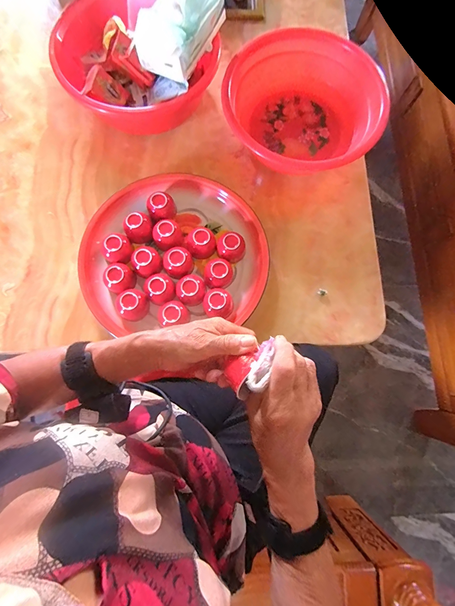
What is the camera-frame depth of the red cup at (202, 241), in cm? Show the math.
Opposite edges: (200, 227), (200, 259)
Real size across the view ~ 6.0 cm
Size in the image = 259 - 227 = 32 px
Focal length ~ 300 px
Distance = focal length * real size / size in the image = 300 * 6.0 / 32 = 56.2 cm
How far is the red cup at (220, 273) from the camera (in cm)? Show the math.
Opposite edges: (218, 257), (218, 288)
Real size across the view ~ 5.5 cm
Size in the image = 288 - 257 = 31 px
Distance = focal length * real size / size in the image = 300 * 5.5 / 31 = 53.2 cm
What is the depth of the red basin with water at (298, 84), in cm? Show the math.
Opposite edges: (221, 100), (389, 100)
Real size across the view ~ 33.3 cm
Size in the image = 389 - 221 = 168 px
Distance = focal length * real size / size in the image = 300 * 33.3 / 168 = 59.5 cm
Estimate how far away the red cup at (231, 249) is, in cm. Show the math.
Opposite edges: (232, 231), (232, 263)
Real size across the view ~ 6.0 cm
Size in the image = 263 - 231 = 32 px
Distance = focal length * real size / size in the image = 300 * 6.0 / 32 = 56.2 cm
